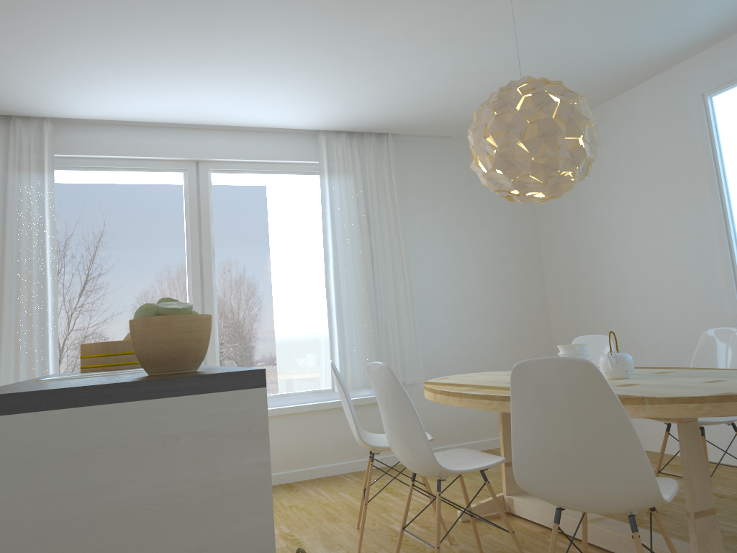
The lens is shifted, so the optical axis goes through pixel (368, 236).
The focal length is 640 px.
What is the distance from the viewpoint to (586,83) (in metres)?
4.67

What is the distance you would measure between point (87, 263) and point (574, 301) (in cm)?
392

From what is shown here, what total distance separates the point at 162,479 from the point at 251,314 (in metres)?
3.67

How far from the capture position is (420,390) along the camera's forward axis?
17.1 feet

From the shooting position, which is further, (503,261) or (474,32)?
(503,261)

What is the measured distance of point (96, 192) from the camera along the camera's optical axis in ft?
15.3

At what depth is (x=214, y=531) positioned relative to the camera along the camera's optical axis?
51.0 inches

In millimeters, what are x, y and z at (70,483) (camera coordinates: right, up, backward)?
(-570, -472, -1218)

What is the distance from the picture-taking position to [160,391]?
130cm

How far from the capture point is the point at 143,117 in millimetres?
4592

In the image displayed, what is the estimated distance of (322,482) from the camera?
463 cm

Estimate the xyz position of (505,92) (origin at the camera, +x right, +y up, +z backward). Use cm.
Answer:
(66, 69, -306)

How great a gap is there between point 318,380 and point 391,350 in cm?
63

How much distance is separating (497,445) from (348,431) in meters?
1.34

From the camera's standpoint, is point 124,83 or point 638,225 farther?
point 638,225

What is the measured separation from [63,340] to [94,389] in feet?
11.6

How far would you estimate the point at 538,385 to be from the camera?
6.09 ft

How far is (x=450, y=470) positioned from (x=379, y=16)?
2.33 metres

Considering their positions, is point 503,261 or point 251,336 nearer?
point 251,336

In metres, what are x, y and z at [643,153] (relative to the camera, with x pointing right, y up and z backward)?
(2.05, 0.62, -4.76)

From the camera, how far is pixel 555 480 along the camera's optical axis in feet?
6.17

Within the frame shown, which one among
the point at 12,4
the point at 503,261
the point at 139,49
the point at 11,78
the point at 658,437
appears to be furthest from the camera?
the point at 503,261

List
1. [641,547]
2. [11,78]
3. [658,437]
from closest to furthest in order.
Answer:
[641,547] → [11,78] → [658,437]
